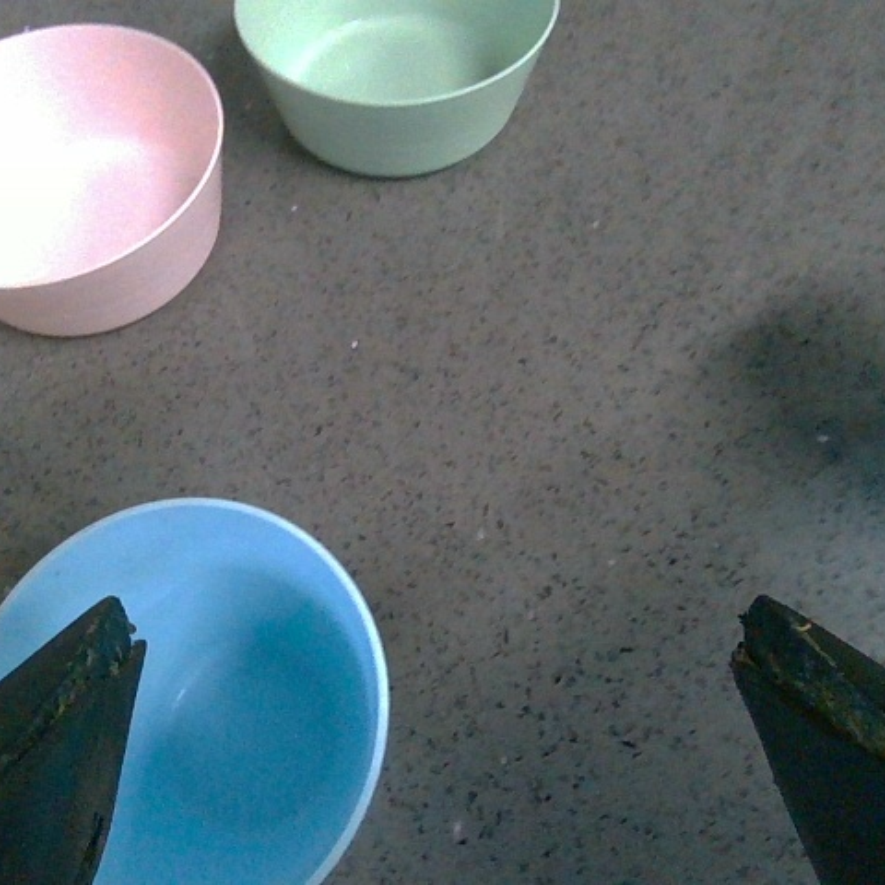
Query: Considering only down and up in the image, which one brings the gripper closer to the green bowl located at [388, 87]?
Result: up
Query: does moving the green bowl located at [388, 87] to the blue cup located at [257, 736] mean bringing it closer to the camera or farther from the camera?
Result: closer
Query: Hey, can you tell whether the gripper is left or right of the pink bowl located at [45, 179] in this picture?
Result: right
Query: gripper too close to the blue cup. which way should it move sideways, left or right?
Result: right
Query: In the image, should the blue cup move up or down to reach the pink bowl located at [45, 179]?
Result: up
